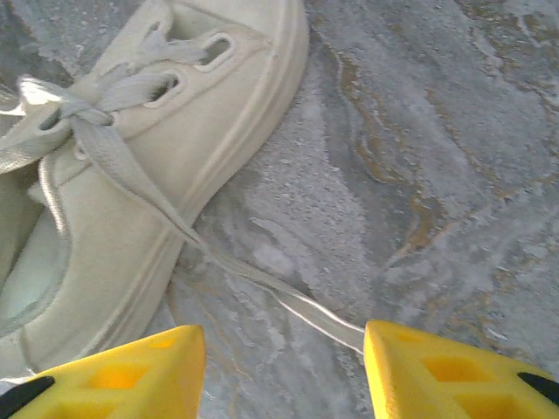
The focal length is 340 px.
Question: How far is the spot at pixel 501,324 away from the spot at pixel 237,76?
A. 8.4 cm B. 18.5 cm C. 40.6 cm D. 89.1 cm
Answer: B. 18.5 cm

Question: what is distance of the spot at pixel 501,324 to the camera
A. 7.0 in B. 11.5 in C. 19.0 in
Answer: A. 7.0 in

